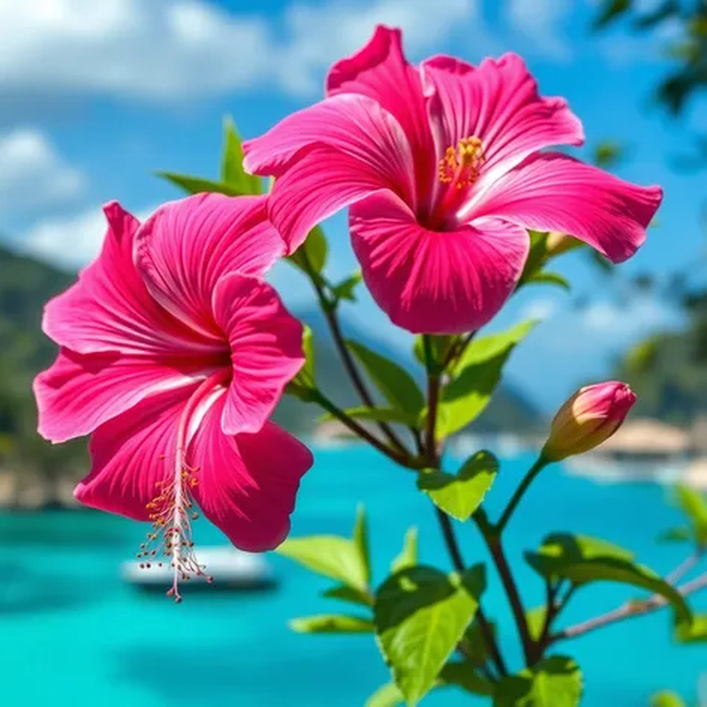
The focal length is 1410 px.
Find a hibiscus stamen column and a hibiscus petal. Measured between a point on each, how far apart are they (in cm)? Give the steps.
Hibiscus stamen column: pixel (180, 495), depth ≈ 43.5 cm
Hibiscus petal: pixel (572, 202), depth ≈ 44.4 cm
Offset across the image ≈ 15.3 cm
Depth offset = 44.4 - 43.5 = 0.9 cm
Straight-line distance = √(offset across the image² + depth offset²) = √(15.3² + 0.9²) = 15.3 cm
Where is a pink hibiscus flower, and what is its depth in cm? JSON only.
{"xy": [442, 180], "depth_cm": 48.4}
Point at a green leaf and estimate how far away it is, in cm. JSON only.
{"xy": [599, 566], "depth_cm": 52.3}
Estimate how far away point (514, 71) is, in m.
0.514
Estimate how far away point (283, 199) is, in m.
0.424
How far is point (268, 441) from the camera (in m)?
0.409
